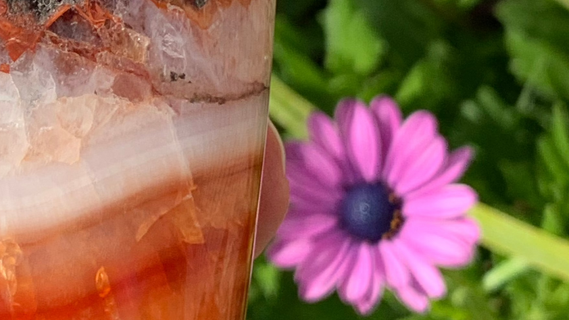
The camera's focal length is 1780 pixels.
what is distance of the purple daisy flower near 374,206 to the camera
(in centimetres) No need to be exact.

43 centimetres.

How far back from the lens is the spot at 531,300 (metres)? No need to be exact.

0.46 metres.

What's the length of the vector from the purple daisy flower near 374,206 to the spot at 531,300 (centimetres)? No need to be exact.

6 centimetres.

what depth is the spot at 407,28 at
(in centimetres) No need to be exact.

50 centimetres.

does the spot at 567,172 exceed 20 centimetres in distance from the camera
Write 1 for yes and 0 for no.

1

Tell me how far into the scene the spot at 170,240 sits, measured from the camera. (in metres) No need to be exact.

0.34 metres.

